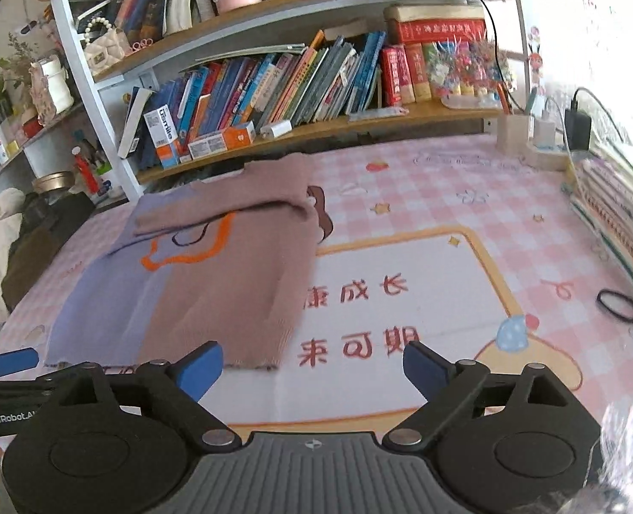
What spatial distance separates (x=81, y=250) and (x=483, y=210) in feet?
2.40

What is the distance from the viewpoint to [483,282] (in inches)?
10.30

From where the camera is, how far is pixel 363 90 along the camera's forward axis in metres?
0.60

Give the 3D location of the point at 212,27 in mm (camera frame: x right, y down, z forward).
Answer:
(-202, -456, 483)

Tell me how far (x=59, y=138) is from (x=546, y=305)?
1.30 metres

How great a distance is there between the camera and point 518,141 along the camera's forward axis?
1.437 ft

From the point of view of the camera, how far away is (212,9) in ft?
1.53

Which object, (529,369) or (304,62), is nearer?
(529,369)

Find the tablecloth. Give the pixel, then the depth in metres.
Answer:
(407, 190), 0.418 metres

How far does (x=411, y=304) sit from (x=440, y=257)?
0.225 ft

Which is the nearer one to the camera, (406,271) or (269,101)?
(406,271)

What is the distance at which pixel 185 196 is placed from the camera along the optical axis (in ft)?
1.85

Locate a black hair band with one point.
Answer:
(618, 307)

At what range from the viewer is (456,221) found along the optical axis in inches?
13.46

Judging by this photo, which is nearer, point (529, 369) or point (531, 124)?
point (529, 369)

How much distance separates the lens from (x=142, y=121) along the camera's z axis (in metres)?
0.59

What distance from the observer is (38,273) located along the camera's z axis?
1.664ft

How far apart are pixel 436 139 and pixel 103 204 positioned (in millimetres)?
874

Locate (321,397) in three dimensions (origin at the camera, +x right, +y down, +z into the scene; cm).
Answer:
(0.4, 10.2, 21.4)
